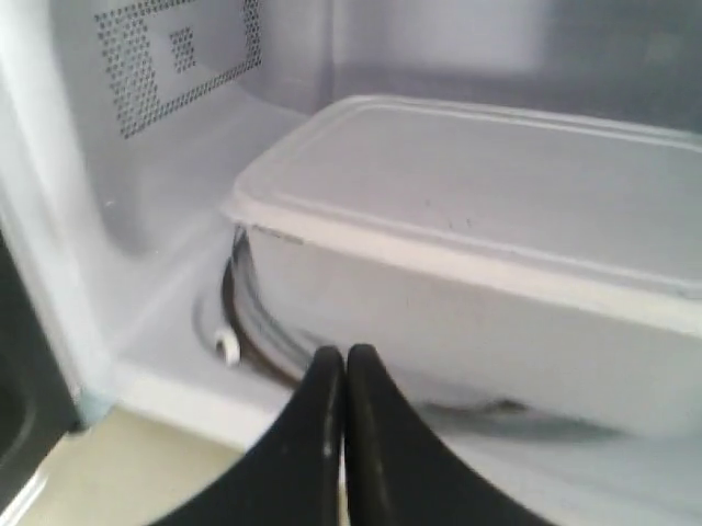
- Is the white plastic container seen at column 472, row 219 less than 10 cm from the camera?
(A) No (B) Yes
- A
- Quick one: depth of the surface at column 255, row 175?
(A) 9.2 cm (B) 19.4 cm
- B
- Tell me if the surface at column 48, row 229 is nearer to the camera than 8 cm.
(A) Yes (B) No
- B
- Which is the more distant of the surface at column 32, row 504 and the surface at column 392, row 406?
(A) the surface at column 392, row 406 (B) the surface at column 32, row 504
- B
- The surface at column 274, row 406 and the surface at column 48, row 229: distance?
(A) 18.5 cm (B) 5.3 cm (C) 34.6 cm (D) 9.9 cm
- D
